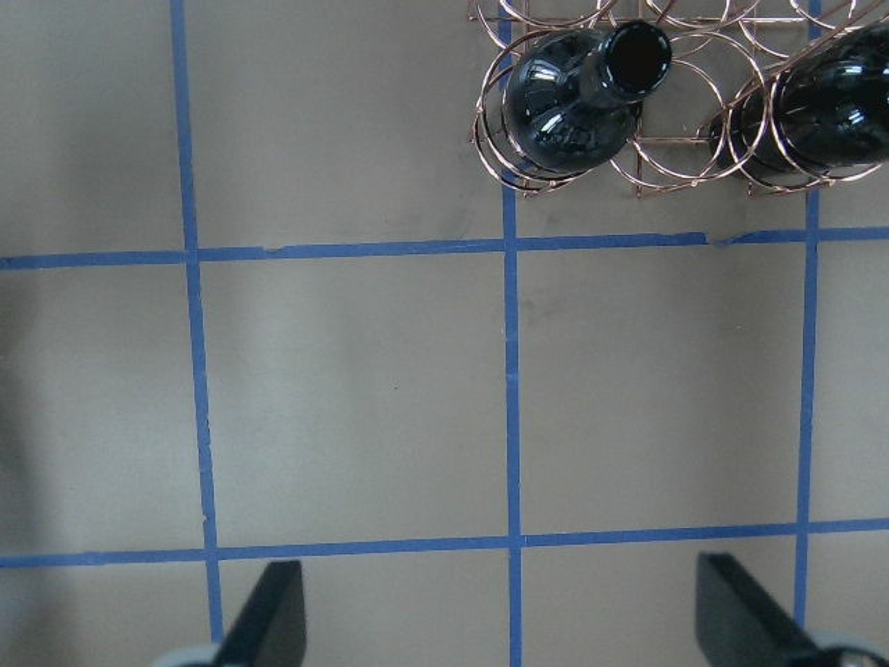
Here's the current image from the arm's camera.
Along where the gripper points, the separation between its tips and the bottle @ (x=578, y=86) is 0.152 m.
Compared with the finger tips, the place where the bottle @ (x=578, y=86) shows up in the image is higher.
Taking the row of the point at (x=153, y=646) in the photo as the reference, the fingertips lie above it.
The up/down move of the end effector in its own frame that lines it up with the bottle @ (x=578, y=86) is 0.154 m up.
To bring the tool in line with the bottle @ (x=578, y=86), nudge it right.
